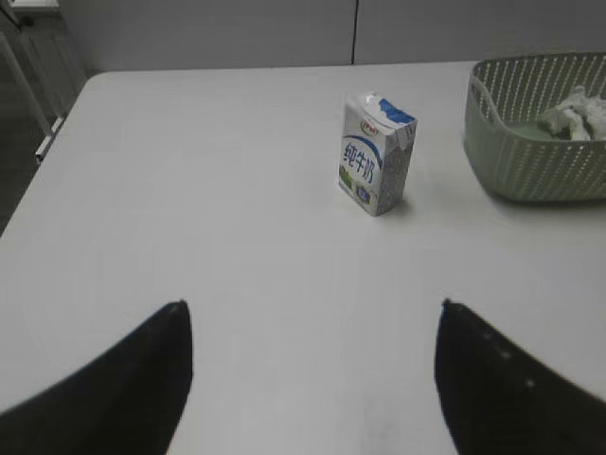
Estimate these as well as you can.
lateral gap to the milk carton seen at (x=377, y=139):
Right 0.063 metres.
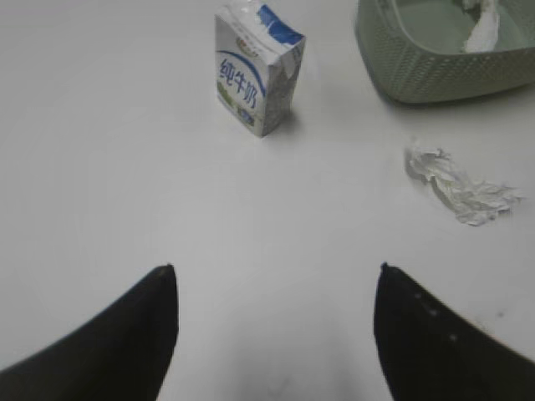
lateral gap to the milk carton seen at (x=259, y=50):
Left 0.011 metres.
